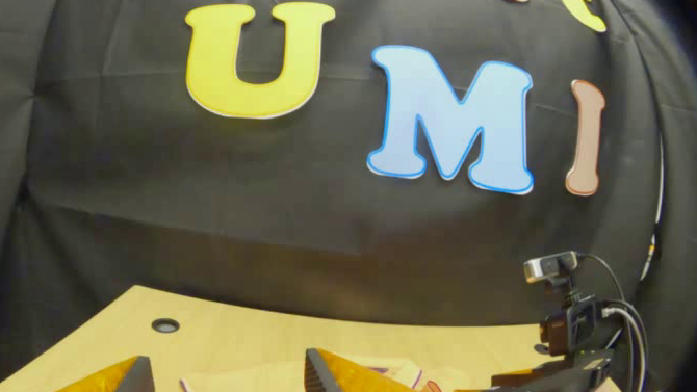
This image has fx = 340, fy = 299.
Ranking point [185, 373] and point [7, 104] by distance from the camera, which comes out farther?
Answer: Point [7, 104]
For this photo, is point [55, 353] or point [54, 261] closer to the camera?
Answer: Point [55, 353]
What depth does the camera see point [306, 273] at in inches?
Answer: About 28.6 inches
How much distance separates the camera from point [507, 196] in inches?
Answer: About 30.5 inches
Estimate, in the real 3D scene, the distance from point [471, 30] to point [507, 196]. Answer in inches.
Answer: About 19.0 inches
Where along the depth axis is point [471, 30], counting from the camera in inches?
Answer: About 29.9 inches
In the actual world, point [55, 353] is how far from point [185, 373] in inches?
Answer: About 9.3 inches
